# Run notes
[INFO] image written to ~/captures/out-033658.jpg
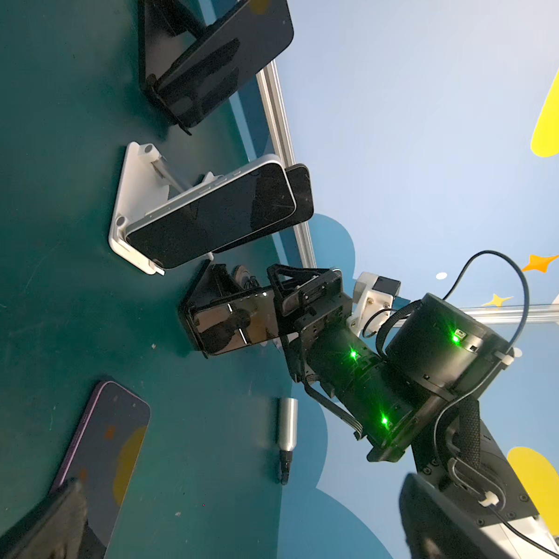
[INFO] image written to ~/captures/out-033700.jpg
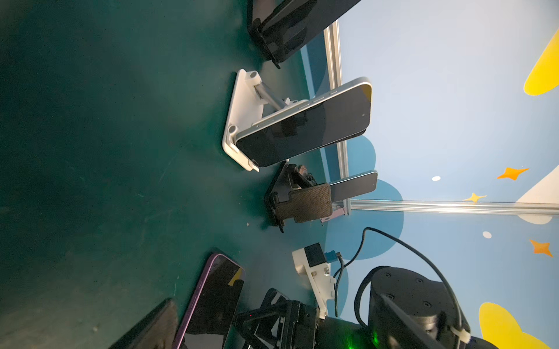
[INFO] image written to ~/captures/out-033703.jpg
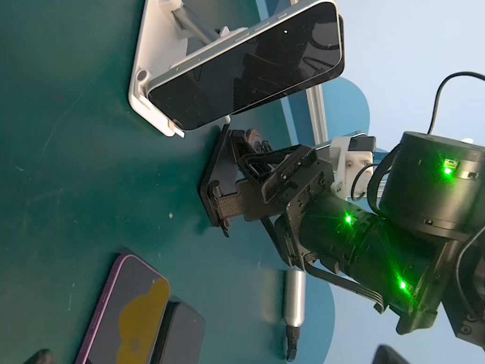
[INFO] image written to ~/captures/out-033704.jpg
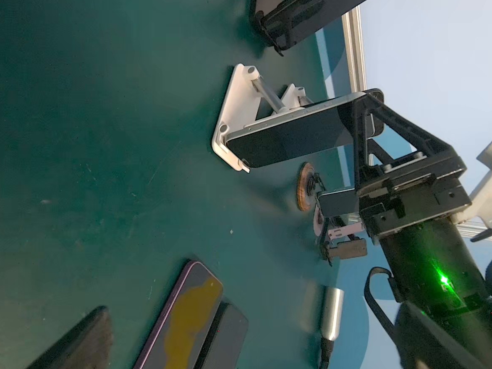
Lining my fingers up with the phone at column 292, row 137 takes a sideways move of 4.4 cm right.
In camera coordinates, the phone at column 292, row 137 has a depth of 28.9 cm.
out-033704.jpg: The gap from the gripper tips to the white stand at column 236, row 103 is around 24.8 cm.
